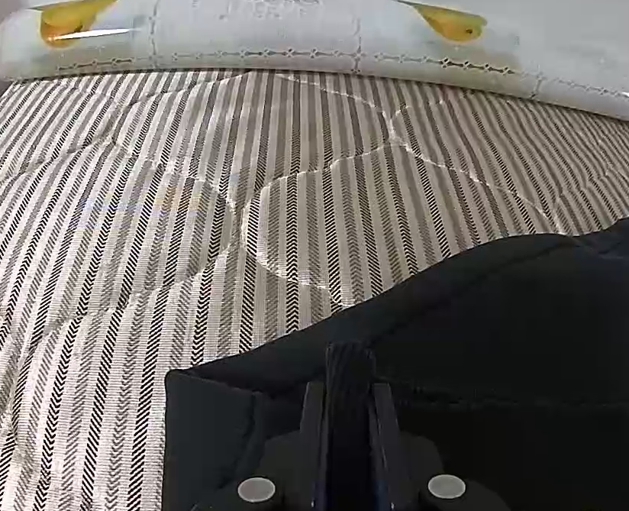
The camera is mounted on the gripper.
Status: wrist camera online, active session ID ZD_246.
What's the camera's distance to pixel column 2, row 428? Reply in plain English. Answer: The camera is 12.6 cm from pixel column 2, row 428.
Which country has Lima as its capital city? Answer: Peru
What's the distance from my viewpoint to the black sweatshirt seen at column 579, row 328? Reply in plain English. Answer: The depth is 15.8 cm.
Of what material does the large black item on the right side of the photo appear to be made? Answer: It appears to be made of fabric.
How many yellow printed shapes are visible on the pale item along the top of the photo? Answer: Two yellow shapes
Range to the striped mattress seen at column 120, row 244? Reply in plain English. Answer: Roughly 17.9 cm from the viewpoint.
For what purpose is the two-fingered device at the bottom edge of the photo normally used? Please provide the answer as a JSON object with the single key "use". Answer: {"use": "gripping and holding objects"}
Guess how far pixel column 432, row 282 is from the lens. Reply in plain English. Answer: I'd estimate 16.3 cm.
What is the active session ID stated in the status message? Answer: ZD_246
